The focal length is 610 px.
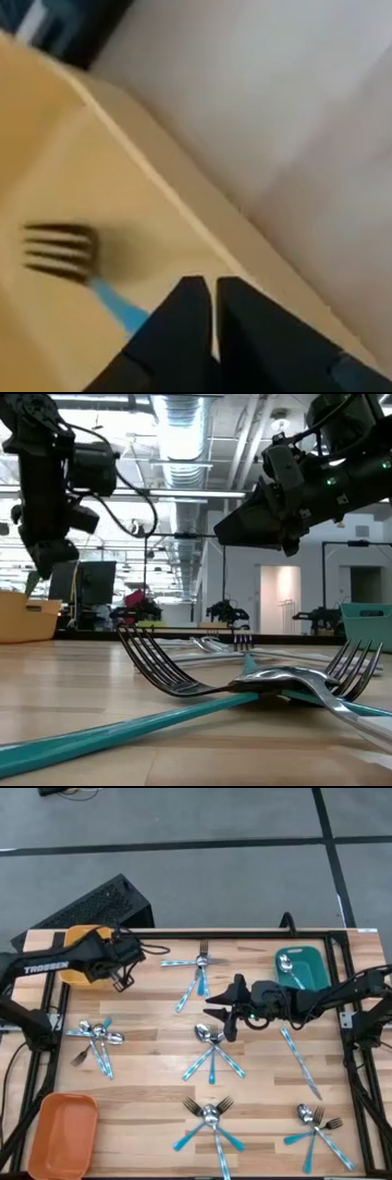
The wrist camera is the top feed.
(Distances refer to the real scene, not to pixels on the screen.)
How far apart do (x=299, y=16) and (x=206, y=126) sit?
51mm

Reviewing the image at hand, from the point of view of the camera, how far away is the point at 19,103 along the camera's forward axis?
0.228 m

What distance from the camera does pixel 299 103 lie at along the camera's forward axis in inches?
8.24

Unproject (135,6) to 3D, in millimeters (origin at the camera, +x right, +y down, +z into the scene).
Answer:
(-25, -76, 241)

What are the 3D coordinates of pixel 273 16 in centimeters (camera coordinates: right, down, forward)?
(2.6, -6.2, 21.2)

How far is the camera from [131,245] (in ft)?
0.803

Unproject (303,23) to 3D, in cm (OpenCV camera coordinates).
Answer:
(3.6, -5.8, 20.7)

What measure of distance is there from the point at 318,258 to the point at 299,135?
0.139 ft

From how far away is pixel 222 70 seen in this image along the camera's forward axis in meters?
0.223

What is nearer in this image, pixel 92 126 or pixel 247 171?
pixel 247 171

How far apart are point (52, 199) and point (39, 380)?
0.079 m

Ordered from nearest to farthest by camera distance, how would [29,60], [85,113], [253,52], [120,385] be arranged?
[120,385]
[29,60]
[253,52]
[85,113]

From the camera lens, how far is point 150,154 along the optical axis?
7.41 inches

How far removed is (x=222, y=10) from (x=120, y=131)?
6.9 centimetres

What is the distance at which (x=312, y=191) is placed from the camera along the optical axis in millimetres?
209

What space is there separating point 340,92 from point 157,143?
63mm

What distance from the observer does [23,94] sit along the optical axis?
0.224m

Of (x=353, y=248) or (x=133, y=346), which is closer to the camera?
(x=133, y=346)

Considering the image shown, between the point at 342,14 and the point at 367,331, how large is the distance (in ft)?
0.341

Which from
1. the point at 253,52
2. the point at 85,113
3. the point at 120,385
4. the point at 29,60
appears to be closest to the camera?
the point at 120,385

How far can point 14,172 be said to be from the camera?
257 millimetres

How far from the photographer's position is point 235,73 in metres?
0.220
